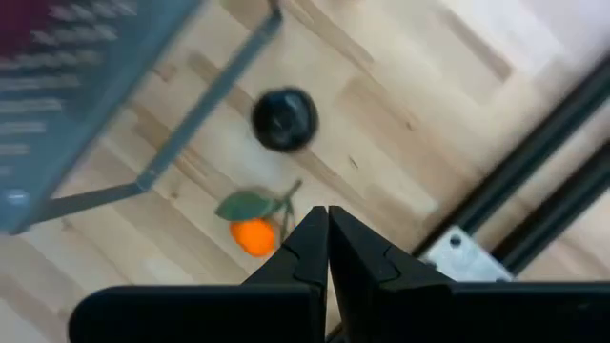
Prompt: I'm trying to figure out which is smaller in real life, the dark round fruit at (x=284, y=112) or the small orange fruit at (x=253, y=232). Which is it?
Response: small orange fruit

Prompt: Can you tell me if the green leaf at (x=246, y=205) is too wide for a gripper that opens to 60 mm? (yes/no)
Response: no

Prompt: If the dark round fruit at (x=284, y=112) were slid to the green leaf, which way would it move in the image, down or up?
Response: down

